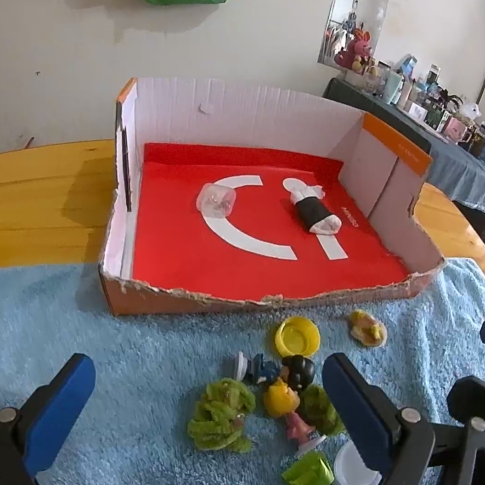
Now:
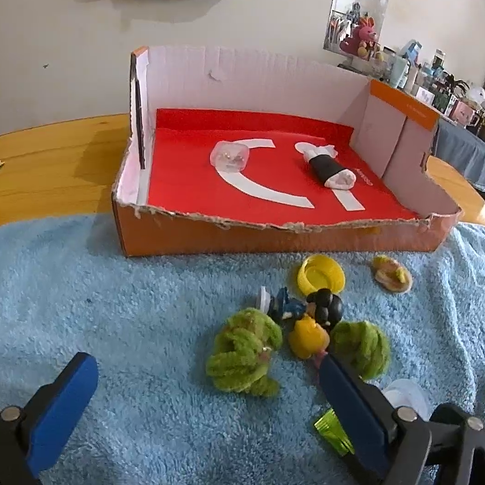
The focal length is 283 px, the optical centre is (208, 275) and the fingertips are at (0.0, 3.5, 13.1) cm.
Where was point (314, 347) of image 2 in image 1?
[285, 410]
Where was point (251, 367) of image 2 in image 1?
[226, 434]
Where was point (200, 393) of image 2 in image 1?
[183, 447]
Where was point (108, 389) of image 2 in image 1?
[102, 442]
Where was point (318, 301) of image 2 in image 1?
[292, 366]
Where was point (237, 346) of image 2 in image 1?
[214, 417]
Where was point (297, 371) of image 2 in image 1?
[269, 427]
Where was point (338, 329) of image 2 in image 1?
[308, 392]
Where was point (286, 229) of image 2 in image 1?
[264, 304]
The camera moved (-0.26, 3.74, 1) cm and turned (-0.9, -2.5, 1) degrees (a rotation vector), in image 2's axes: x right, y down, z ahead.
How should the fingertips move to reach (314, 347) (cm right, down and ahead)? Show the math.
Same point in image 1: (285, 410)
Lens distortion: too large to triangulate
Depth ≈ 13.3 cm
Right of the camera ≈ 5.4 cm
Down from the camera ≈ 3.6 cm
From the fingertips = (right, down, depth) - fingertips = (5.4, 3.6, 13.3) - (0.0, 3.5, 13.1) = (5.4, 0.1, 0.2) cm
Would closing now pinch that exact spot? no
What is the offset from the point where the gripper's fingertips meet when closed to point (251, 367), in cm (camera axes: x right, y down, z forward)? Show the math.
Same point in image 1: (226, 434)
Lens distortion: too large to triangulate
Depth ≈ 11.5 cm
Right of the camera ≈ 1.8 cm
Down from the camera ≈ 3.9 cm
From the fingertips = (right, down, depth) - fingertips = (1.8, 3.9, 11.5) - (0.0, 3.5, 13.1) = (1.8, 0.4, -1.6) cm
Would closing now pinch that exact spot? yes
